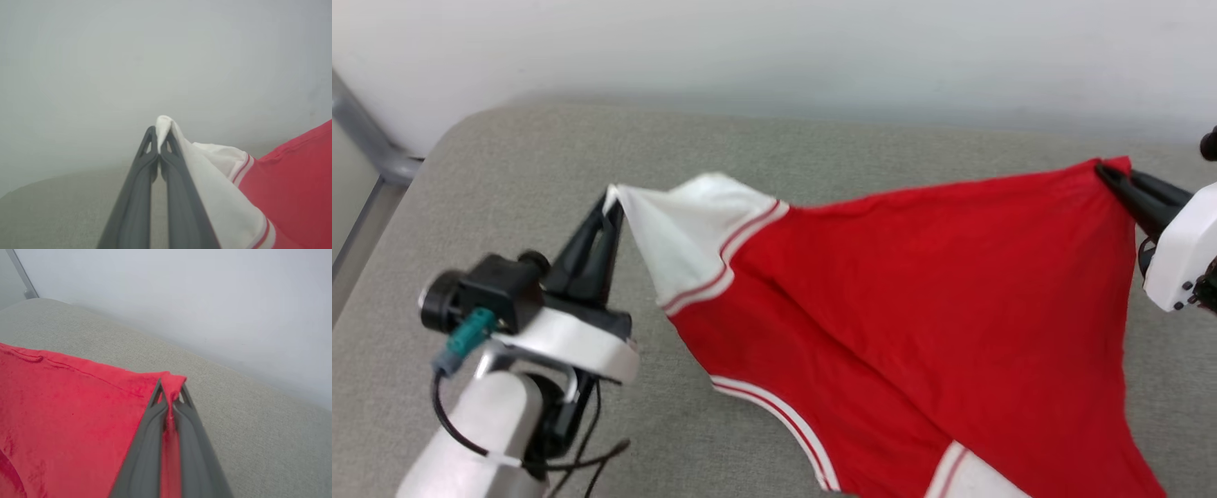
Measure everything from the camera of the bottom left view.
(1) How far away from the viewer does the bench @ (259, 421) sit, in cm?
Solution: The camera sees the bench @ (259, 421) at a depth of 30.2 centimeters.
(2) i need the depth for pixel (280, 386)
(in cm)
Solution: The camera sees pixel (280, 386) at a depth of 49.9 centimeters.
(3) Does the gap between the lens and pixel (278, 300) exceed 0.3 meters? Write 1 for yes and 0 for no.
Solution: 1
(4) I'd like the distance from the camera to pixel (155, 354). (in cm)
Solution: From the viewpoint of this photo, pixel (155, 354) is 40.7 centimeters away.
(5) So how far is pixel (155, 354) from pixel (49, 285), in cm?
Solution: In the real scene, pixel (155, 354) and pixel (49, 285) are separated by 77.6 centimeters, point to point.
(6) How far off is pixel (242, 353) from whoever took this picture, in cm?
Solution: Looking through the camera, pixel (242, 353) is about 49.7 centimeters away.
